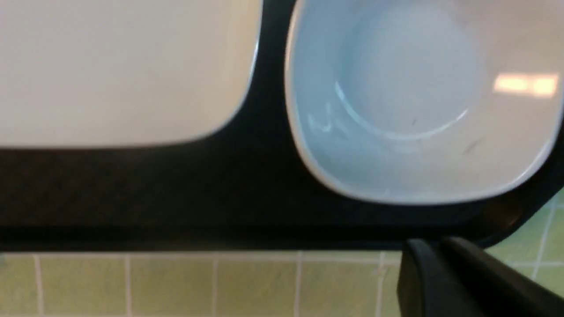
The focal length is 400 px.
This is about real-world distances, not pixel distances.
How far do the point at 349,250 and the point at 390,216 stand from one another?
0.030 metres

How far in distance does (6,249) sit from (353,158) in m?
0.190

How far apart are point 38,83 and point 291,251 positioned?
0.157 metres

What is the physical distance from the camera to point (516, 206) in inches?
9.16

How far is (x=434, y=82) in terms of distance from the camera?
21.1cm

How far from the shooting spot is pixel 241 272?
228 millimetres

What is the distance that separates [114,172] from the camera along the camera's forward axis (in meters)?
0.209

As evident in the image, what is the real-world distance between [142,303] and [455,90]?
0.687 ft

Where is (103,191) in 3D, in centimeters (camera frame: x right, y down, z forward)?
(-9.7, 1.4, 21.0)

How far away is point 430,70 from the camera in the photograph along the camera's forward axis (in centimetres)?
20.9

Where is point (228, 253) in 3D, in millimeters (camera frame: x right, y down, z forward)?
(-35, 49, 225)

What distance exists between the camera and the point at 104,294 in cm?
22.6

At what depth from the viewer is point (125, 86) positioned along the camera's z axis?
20.0 cm

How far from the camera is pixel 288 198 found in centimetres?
21.6

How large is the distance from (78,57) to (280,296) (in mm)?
167

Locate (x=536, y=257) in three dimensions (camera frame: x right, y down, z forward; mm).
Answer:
(154, 58, 251)

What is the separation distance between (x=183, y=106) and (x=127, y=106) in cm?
2.8

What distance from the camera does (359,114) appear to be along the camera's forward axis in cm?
21.2
